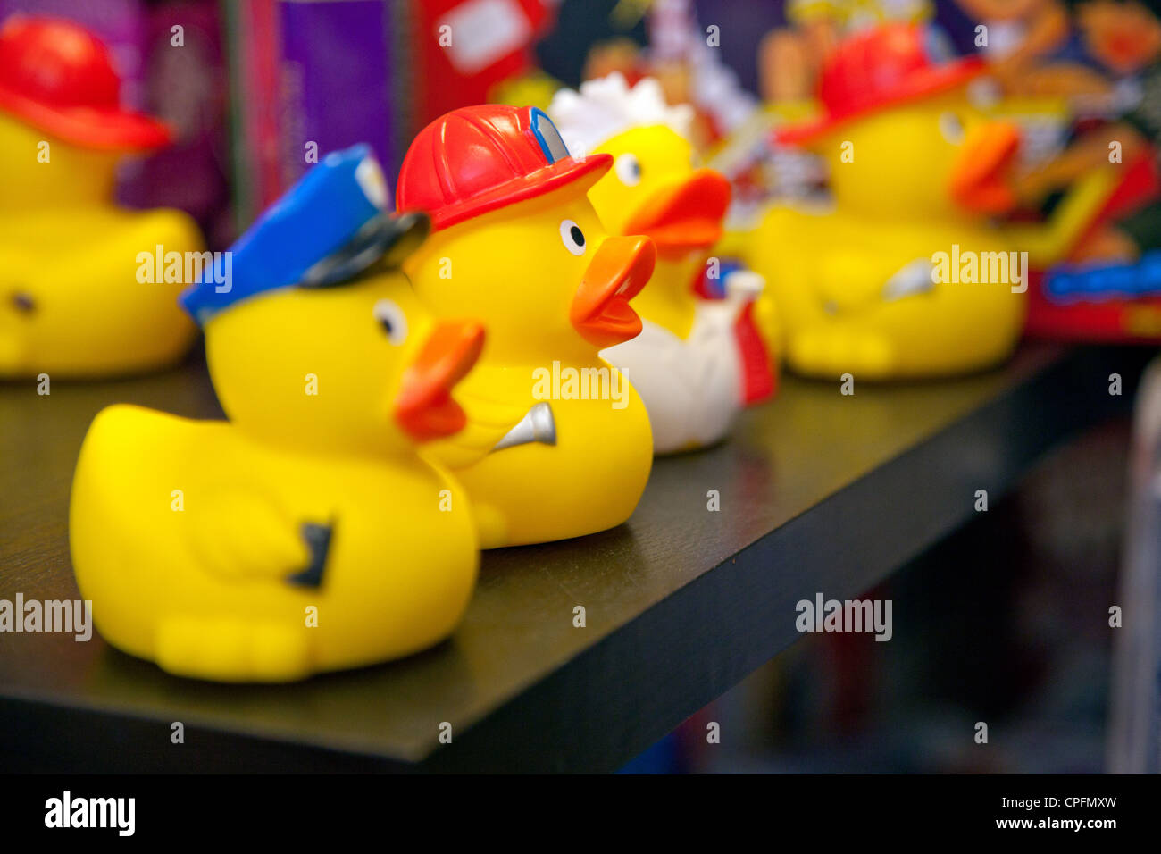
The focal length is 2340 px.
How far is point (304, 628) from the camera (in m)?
0.432
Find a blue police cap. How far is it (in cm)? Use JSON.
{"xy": [310, 235], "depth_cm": 42.1}
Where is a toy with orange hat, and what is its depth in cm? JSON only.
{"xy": [535, 321], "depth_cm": 51.3}
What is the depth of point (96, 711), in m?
0.427
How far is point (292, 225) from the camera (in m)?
0.420
